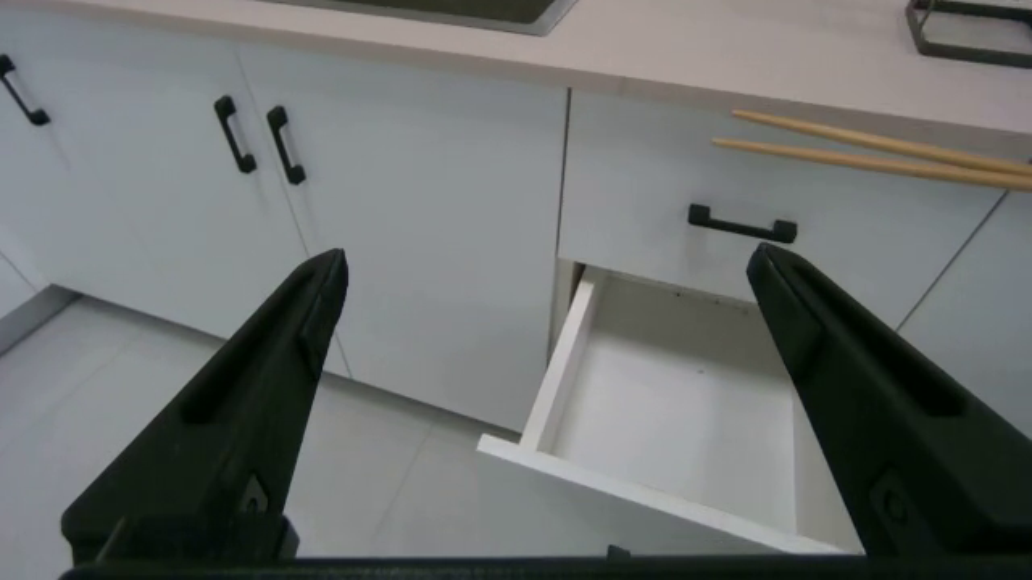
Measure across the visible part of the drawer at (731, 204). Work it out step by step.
Actual size ≈ 37.4 cm
Edge pixels: (567, 168), (954, 253)
Size in the image = √((954 - 567)² + (253 - 168)²) = 396 px
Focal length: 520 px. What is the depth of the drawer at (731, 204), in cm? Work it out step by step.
Depth = focal length · actual size / size in the image = 520 · 37.4 / 396 = 49.1 cm
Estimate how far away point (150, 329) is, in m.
1.17
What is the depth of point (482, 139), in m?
0.56
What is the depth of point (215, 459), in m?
0.07
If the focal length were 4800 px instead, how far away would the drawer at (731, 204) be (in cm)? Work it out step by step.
Depth = focal length · actual size / size in the image = 4800 · 37.4 / 396 = 453.3 cm
